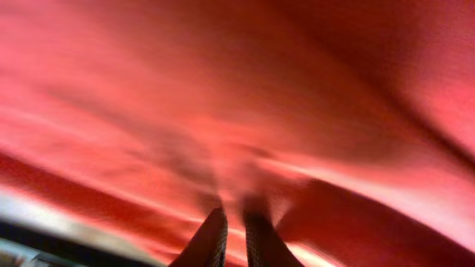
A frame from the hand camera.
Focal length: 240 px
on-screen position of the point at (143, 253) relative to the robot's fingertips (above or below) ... below
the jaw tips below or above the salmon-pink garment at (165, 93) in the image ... below
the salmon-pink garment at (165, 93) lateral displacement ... left by 1.7 cm
